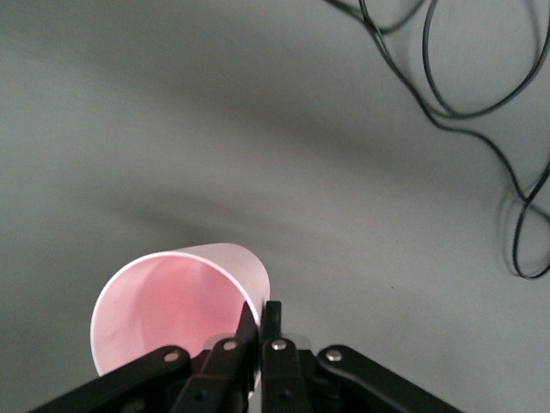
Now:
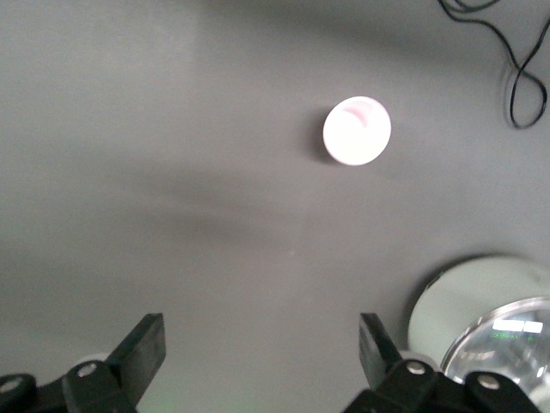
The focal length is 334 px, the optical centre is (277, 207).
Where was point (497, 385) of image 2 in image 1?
on the gripper
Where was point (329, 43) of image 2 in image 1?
[263, 140]
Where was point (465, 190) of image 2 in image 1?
[450, 357]
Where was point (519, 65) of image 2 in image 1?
[524, 194]
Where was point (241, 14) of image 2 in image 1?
[135, 87]
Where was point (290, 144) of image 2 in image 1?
hidden
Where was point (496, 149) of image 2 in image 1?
[493, 303]
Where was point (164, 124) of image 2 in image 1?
[7, 232]
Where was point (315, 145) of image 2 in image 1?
hidden
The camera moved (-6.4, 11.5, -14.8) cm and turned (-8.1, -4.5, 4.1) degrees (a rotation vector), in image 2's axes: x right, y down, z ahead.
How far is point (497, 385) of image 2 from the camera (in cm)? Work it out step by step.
Match in image 1: it moves with the camera, so can't triangulate
Depth ≈ 9.3 cm
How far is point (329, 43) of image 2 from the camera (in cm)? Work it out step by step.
Match in image 1: (263, 140)
Lens distortion: small
Corrected for the turn = (263, 140) rotated by (8.1, 4.5, -4.1) degrees = (283, 89)
Shift in x = 283 − 329 = -46 px
Pixels from centre = 283 − 277 = 6 px
Depth = (focal length × move right − pixels from centre × move ahead) ÷ shift = (334 × (-6.4) − 6 × (-14.8)) ÷ (-46) = (-2137.6 − (-88.8)) ÷ (-46) = -2048.8 ÷ (-46) = 44.5 cm
